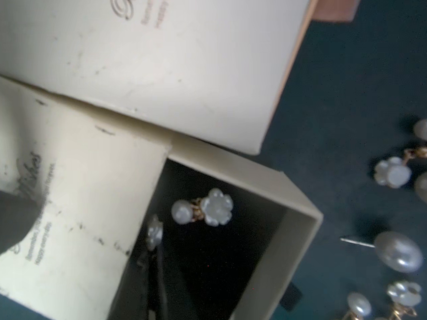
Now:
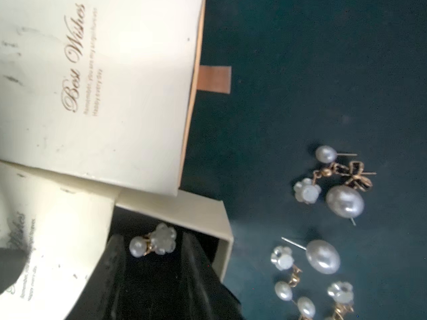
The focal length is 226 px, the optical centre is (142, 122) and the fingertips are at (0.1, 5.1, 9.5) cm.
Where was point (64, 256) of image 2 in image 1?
[89, 215]
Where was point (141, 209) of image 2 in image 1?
[200, 167]
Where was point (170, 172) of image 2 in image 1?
[257, 121]
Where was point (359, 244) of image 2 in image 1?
out of view
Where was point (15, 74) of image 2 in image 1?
out of view
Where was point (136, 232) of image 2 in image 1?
[179, 196]
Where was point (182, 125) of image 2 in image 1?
[287, 55]
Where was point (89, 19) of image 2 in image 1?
out of view
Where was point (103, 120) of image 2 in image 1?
[169, 36]
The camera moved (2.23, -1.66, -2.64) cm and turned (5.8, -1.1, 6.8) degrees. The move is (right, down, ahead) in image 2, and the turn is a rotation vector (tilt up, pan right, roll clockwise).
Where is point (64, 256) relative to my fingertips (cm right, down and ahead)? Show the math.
Match in image 1: (89, 215)
Lens distortion: small
Corrected for the turn = (89, 215) rotated by (-5.8, 1.1, -6.8) degrees = (104, 248)
Disparity in x = 104 − 64 = 40 px
Pixels from centre = 104 − 142 = -38 px
Depth = (focal length × move right − pixels from centre × move ahead) / disparity = (226 × 2.23 − (-38) × (-2.64)) / 40 = (503.98 − 100.32) / 40 = 403.66 / 40 = 10.1 cm
Right of the camera ≈ -3.5 cm
Down from the camera ≈ 5.6 cm
From the fingertips = (right, down, depth) − fingertips = (-3.5, 5.6, 10.1) − (0.1, 5.1, 9.5) = (-3.6, 0.5, 0.6) cm
Between the fingers? maybe
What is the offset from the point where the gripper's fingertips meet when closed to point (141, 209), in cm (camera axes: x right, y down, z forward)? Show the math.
Match in image 1: (200, 167)
Lens distortion: small
Corrected for the turn = (200, 167) rotated by (-5.8, 1.1, -6.8) degrees = (213, 184)
Disparity in x = 213 − 141 = 72 px
Pixels from centre = 213 − 142 = 71 px
Depth = (focal length × move right − pixels from centre × move ahead) / disparity = (226 × 2.23 − 71 × (-2.64)) / 72 = (503.98 − (-187.44)) / 72 = 691.42 / 72 = 9.6 cm
Right of the camera ≈ -0.1 cm
Down from the camera ≈ 3.4 cm
From the fingertips = (right, down, depth) − fingertips = (-0.1, 3.4, 9.6) − (0.1, 5.1, 9.5) = (-0.2, -1.7, 0.1) cm
Between the fingers? maybe
